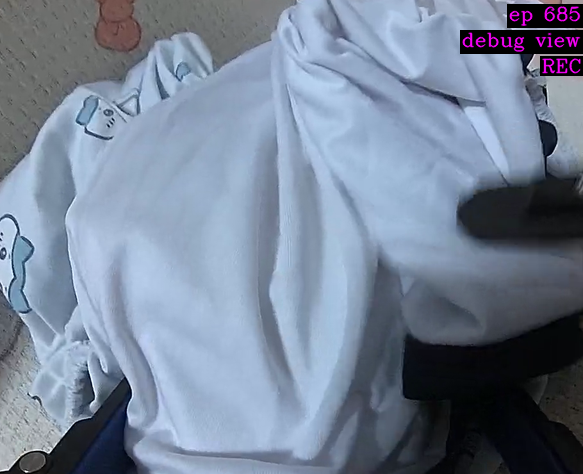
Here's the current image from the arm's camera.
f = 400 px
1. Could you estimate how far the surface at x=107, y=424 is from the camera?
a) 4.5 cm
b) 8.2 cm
b
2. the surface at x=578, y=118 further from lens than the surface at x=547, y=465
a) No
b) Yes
b
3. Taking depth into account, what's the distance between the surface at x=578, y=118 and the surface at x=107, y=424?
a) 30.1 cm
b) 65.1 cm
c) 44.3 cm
a
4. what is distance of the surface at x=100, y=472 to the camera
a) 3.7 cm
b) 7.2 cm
b
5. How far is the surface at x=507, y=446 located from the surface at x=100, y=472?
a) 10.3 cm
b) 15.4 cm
a
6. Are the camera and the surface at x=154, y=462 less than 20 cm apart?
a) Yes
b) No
a
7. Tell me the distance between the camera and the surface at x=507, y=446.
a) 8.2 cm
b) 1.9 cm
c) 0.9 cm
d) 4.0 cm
a
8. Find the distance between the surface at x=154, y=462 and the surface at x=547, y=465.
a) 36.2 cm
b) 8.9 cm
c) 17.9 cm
b
